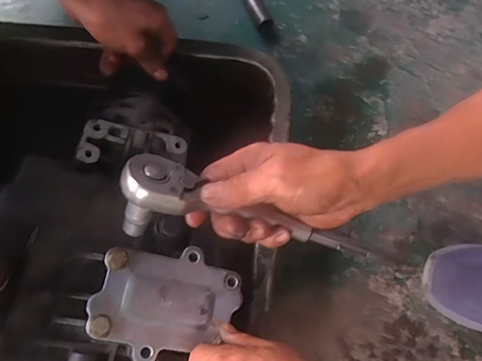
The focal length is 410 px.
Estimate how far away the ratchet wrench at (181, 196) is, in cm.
33.0
